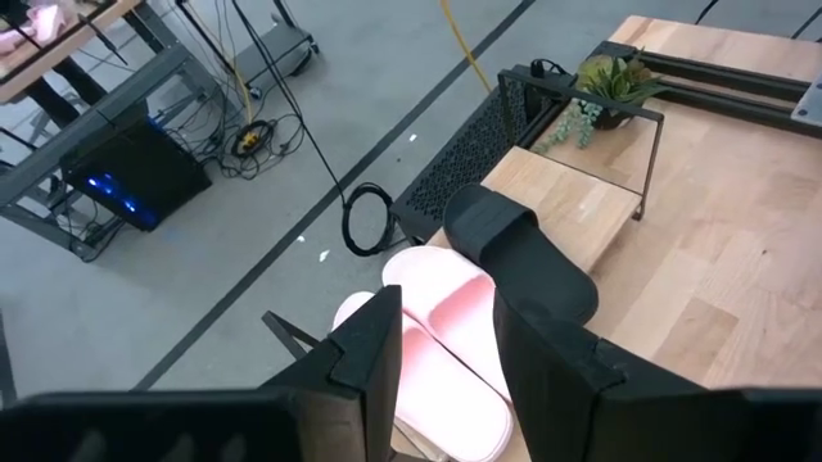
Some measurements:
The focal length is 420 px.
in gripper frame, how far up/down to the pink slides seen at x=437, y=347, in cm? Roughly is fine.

Down: 22 centimetres.

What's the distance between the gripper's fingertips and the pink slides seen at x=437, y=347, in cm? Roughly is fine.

37 centimetres.

